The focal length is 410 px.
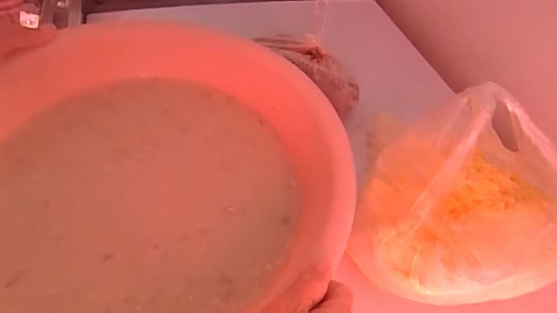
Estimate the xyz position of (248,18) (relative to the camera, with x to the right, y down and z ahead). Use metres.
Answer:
(-0.073, -0.333, 0.981)

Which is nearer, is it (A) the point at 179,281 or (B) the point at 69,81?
(A) the point at 179,281

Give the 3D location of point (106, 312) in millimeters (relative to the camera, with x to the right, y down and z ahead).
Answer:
(-143, 129, 338)

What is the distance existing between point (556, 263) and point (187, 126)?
1.359ft

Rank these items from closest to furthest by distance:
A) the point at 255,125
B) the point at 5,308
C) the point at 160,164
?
the point at 5,308, the point at 160,164, the point at 255,125

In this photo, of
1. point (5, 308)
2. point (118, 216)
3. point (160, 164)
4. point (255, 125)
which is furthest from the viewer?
point (255, 125)

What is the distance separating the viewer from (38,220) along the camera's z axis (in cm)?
37.2

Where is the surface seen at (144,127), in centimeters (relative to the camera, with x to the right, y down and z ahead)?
(-14.9, -3.2, 45.2)

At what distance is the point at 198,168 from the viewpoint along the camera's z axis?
0.44 metres

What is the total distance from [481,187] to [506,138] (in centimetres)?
5.7

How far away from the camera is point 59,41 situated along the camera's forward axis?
42.5cm

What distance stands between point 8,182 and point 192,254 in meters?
0.19

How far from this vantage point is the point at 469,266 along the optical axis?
357 mm

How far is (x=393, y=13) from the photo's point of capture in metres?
1.25

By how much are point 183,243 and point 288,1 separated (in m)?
0.74

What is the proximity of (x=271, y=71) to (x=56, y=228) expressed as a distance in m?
0.27

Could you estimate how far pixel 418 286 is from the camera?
381 millimetres

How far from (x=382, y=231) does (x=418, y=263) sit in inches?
1.70

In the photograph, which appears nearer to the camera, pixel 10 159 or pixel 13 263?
pixel 13 263

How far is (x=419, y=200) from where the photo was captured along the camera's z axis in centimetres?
36.0

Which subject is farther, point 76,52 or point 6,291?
point 76,52

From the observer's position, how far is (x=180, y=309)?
34.9 cm

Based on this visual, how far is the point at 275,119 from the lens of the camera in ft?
1.55
